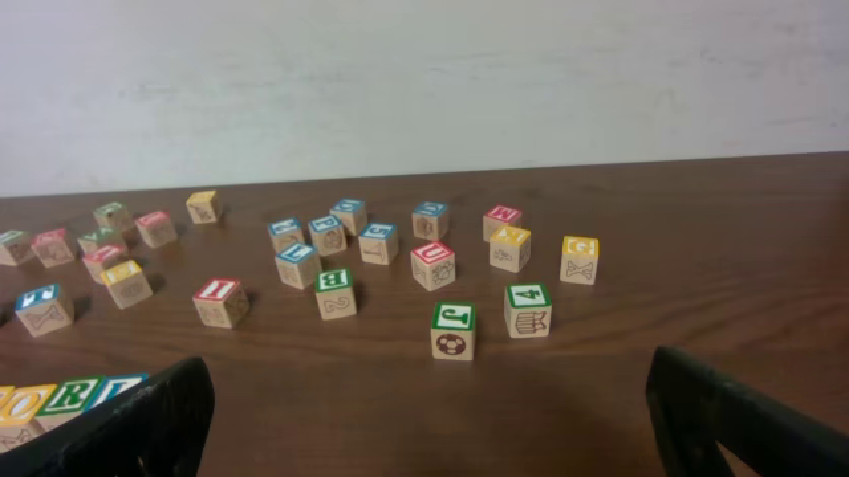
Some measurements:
Suppose the camera faces due south. Is the yellow-faced cube seen at x=579, y=263 on the west or east side of the red-faced cube seen at x=222, y=305? Answer: West
After a 90-degree clockwise rotation of the image, is the yellow-faced cube seen at x=579, y=263 positioned above or below the red-faced cube seen at x=222, y=305? Answer: Below
